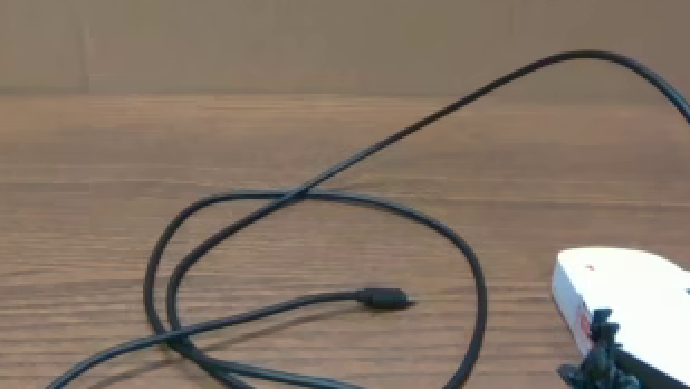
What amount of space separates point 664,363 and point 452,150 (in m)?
0.272

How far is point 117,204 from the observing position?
46.5 cm

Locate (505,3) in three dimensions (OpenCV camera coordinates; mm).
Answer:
(130, -158, 612)

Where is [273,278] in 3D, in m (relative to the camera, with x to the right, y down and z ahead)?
(-0.042, 0.047, 0.414)

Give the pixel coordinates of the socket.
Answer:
(657, 309)

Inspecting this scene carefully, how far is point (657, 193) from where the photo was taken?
531mm

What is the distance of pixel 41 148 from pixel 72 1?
0.140m

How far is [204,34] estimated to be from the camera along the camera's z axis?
60.2cm

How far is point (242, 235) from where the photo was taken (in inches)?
17.56

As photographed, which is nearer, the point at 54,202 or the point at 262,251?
the point at 262,251

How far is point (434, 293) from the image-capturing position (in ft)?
1.358

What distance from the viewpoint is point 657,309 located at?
33.2 centimetres

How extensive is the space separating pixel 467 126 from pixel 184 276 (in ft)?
0.939

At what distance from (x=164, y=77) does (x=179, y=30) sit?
0.046 metres

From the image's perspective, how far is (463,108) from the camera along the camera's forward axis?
2.070 feet

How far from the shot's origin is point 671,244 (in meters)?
0.478

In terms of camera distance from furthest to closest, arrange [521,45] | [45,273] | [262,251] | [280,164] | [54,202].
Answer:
[521,45]
[280,164]
[54,202]
[262,251]
[45,273]

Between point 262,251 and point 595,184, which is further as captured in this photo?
point 595,184
